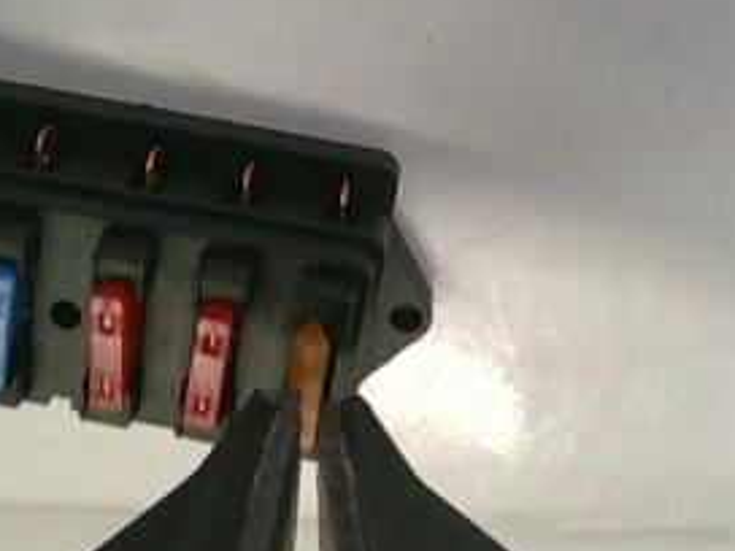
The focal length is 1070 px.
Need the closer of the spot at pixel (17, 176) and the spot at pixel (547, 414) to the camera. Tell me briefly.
The spot at pixel (17, 176), it seems.
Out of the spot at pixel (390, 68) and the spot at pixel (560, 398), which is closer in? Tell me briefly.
Going with the spot at pixel (390, 68).
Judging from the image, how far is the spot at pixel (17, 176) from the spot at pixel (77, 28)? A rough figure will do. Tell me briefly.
That's roughly 1 in.
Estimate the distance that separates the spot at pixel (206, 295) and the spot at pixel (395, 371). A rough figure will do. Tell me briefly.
Around 2 in.
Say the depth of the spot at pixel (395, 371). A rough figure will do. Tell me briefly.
About 8 in.
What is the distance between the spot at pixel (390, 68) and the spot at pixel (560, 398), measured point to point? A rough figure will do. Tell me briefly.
3 in or so.
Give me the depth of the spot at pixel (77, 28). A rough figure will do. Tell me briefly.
It's about 7 in away.
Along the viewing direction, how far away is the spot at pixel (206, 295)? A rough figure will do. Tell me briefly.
Somewhere near 6 in.
